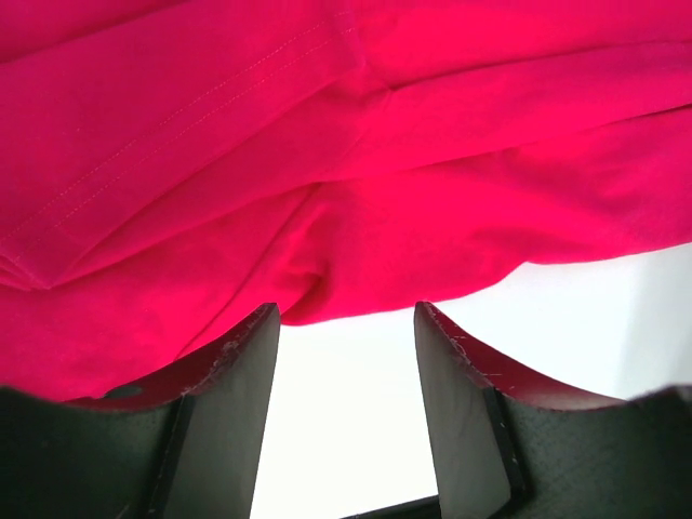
Distance of the spot at pixel (220, 155) from the lens? Answer in millimeters. Number only.
=> 171
Which one is more distant from the lens: the spot at pixel (547, 181) or the red cloth at pixel (324, 141)?
=> spot at pixel (547, 181)
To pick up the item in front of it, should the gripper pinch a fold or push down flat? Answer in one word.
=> Pinch
Find which of the spot at pixel (116, 245) and the spot at pixel (466, 16) lies farther from the camera.
=> spot at pixel (466, 16)
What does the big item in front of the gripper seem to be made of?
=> It seems to be made of soft woven or knitted fabric.
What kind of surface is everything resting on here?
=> It looks like a plain, smooth white surface.
